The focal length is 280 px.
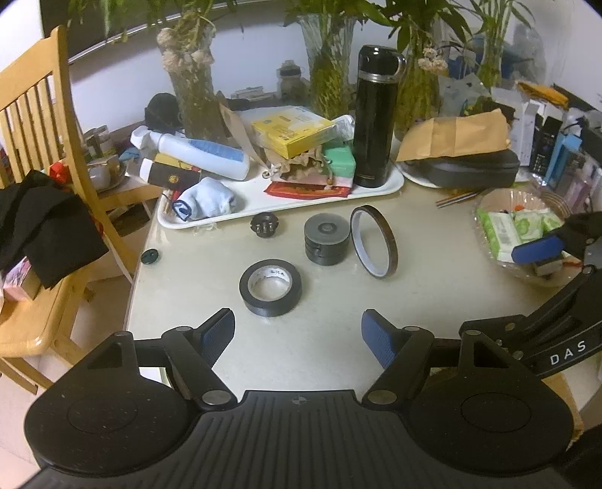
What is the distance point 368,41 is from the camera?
78.0 cm

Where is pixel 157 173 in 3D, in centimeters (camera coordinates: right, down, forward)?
(-24.5, -13.3, 42.8)

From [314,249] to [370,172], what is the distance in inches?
7.65

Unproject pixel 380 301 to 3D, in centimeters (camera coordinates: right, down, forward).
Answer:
(9.7, 6.0, 31.7)

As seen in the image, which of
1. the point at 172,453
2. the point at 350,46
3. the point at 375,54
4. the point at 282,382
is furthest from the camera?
the point at 350,46

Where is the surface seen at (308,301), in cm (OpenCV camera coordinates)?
(1.2, 5.9, 32.3)

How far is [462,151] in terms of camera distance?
1.166 feet

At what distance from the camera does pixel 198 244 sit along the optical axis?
39.6 centimetres

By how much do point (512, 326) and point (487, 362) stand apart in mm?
82

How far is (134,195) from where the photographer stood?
702 millimetres

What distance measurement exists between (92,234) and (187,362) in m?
0.578

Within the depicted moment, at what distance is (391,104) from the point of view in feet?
1.192

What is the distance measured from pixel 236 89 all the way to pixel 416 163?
0.730 meters

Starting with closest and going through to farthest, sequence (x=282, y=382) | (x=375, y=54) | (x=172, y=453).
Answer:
(x=172, y=453) → (x=282, y=382) → (x=375, y=54)

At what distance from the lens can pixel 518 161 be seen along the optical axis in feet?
1.252

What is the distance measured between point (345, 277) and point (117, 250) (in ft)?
1.996

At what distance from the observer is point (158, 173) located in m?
0.429

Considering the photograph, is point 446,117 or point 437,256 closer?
point 437,256

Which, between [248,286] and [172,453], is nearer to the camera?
[172,453]

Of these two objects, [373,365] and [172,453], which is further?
[373,365]

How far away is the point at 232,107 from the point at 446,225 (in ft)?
2.101

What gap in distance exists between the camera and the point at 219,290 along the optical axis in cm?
33.9

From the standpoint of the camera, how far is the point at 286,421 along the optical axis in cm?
5.2
